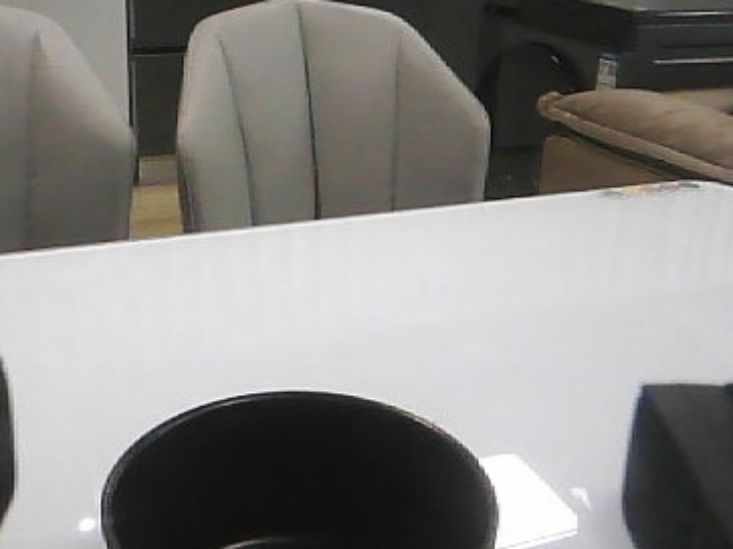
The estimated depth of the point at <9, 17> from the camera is 129 cm.
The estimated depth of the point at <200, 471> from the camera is 50 cm.
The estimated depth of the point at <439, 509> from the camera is 48 cm.
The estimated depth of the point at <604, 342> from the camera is 78 cm.
